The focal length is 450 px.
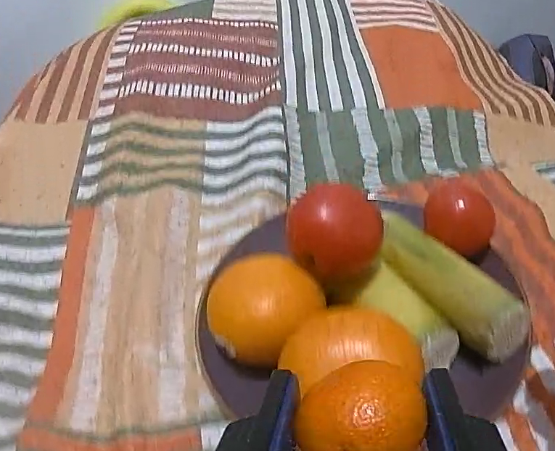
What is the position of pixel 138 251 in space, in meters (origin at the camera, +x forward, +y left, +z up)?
(0.305, 0.099, -0.017)

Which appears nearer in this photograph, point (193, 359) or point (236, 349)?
point (236, 349)

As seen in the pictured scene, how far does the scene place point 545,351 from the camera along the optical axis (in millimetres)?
219

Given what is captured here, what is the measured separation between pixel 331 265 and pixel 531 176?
0.787ft

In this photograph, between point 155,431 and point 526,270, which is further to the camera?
point 526,270

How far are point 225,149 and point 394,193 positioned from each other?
153mm

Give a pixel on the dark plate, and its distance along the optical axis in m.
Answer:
[496, 381], 0.202 m

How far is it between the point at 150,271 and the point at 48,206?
0.136 metres

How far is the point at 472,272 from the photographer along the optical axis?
223mm

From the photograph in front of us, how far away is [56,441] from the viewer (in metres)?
0.206

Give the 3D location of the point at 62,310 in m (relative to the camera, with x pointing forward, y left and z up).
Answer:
(0.288, 0.156, -0.056)

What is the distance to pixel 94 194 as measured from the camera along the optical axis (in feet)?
1.161

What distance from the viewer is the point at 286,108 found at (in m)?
0.422

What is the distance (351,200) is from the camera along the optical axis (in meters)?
0.221

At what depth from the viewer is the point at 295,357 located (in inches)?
7.22

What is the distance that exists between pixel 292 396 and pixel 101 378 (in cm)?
18.6

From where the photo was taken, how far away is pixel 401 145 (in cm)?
40.5

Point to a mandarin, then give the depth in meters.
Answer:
(362, 420), 0.095 meters

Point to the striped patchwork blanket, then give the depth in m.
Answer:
(0, 309), 0.272 m

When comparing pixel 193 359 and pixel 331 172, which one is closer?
pixel 193 359
